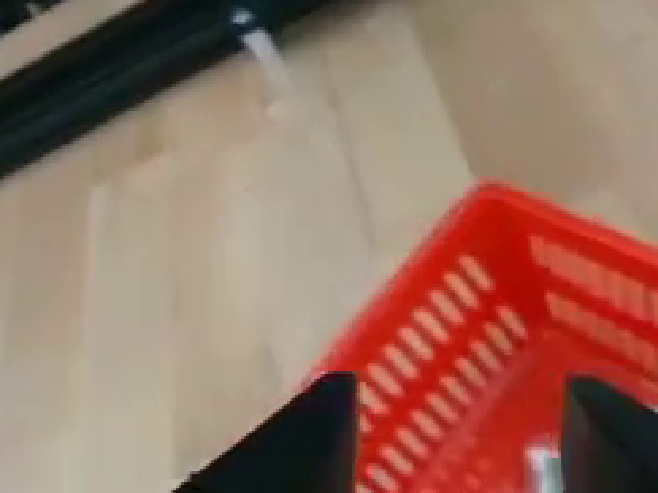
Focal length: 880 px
**Question:** The spot at [434, 234] or the spot at [369, 288], which one's closer?
**Answer:** The spot at [434, 234].

**Question:** How far is it from the spot at [423, 272] over to the spot at [542, 4] in centimeters? A rough figure will do. Write numbers in words.
**Answer:** Nineteen centimetres.

**Question:** What's the z-distance of the spot at [537, 266] from the camera in centimeters? A rough figure will do. Write numbers in words.
**Answer:** Twenty-six centimetres.

**Question:** What is the distance between the camera and the spot at [542, 4] in centimeters? A rough figure will do. Write numbers in words.
**Answer:** Thirty-nine centimetres.

**Question:** Give me the range from the camera to the spot at [653, 364]. (in centimeters) A rough figure will do. Write numbers in words.
**Answer:** Twenty-five centimetres.

**Question:** So how far away from us is the spot at [423, 272] in this picture in centimeters? A rough figure will do. Write numbers in words.
**Answer:** Twenty-five centimetres.

